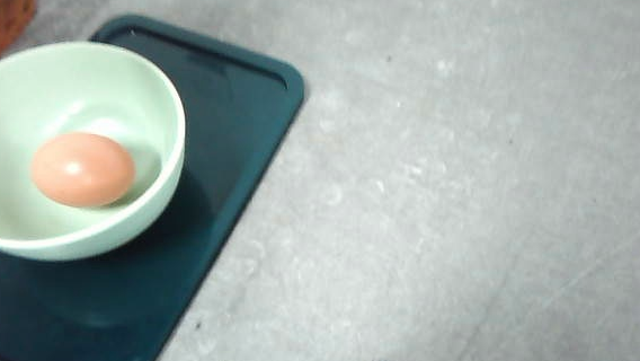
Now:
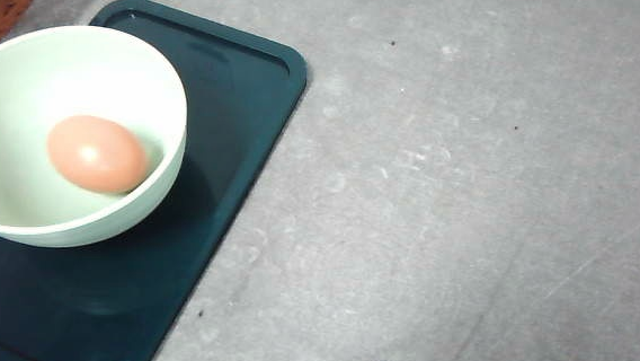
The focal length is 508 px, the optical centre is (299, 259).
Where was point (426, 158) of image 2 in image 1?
[422, 171]
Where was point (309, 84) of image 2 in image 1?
[306, 98]
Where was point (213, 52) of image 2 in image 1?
[212, 67]
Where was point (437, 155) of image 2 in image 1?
[433, 168]
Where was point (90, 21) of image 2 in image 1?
[90, 38]
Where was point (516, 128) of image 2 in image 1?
[511, 142]
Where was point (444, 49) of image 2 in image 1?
[439, 64]
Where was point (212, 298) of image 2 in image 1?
[210, 310]
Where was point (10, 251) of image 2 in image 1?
[9, 263]
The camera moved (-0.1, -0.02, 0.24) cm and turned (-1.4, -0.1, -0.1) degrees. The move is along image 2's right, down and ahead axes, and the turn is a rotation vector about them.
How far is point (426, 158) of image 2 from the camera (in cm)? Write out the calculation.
Match in image 1: (422, 171)
Lens distortion: small
Without the rotation = (422, 171) rotated by (1.4, 0.1, 0.1) degrees = (424, 158)
Parallax in x = 424 − 426 = -2 px, too small to triangulate
Depth by eye ≈ 33.1 cm
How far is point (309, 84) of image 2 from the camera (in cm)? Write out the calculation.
Match in image 1: (306, 98)
Lens distortion: small
Without the rotation = (306, 98) rotated by (1.4, 0.1, 0.1) degrees = (307, 84)
Parallax in x = 307 − 309 = -2 px, too small to triangulate
Depth by eye ≈ 35.6 cm
